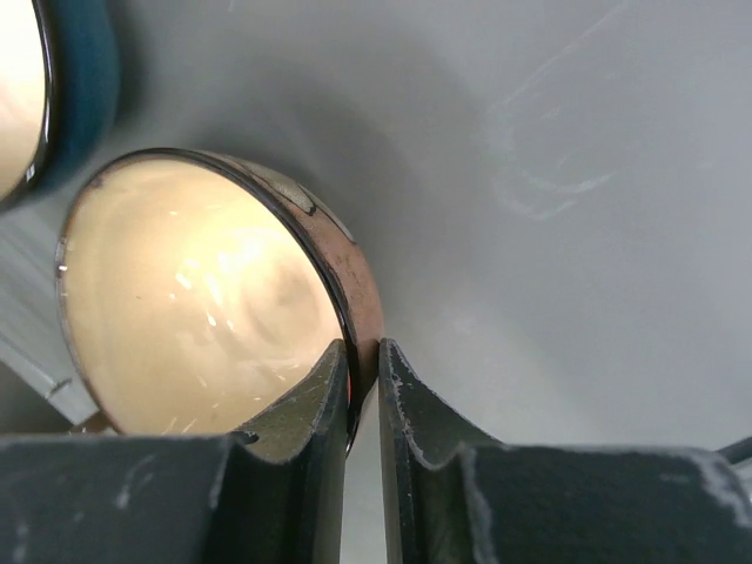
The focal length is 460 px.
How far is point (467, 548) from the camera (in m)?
0.037
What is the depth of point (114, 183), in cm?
15.5
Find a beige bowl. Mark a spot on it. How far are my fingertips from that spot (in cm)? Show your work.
Where the fingertips would meet: at (364, 348), depth ≈ 14.9 cm
Beige bowl: at (209, 279), depth ≈ 19.8 cm
Ahead = object depth - fingertip depth = 19.8 - 14.9 = 4.9 cm
Right of the fingertips ≈ -6.8 cm
Down from the fingertips ≈ -2.3 cm
Total distance = √(ahead² + right² + down²) = √(4.9² + (-6.8)² + (-2.3)²) = 8.7 cm
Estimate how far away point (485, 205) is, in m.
0.187
